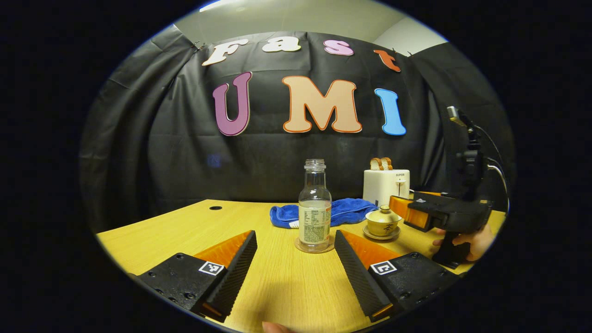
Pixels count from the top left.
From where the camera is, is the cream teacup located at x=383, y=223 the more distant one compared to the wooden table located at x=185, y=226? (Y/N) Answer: N
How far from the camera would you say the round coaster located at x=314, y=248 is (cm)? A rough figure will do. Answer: approximately 27 cm
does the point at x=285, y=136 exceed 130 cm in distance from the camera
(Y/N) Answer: N
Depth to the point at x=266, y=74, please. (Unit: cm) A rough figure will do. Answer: approximately 61 cm
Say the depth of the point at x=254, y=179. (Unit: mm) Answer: approximately 674 mm
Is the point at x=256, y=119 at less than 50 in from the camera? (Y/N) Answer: Y
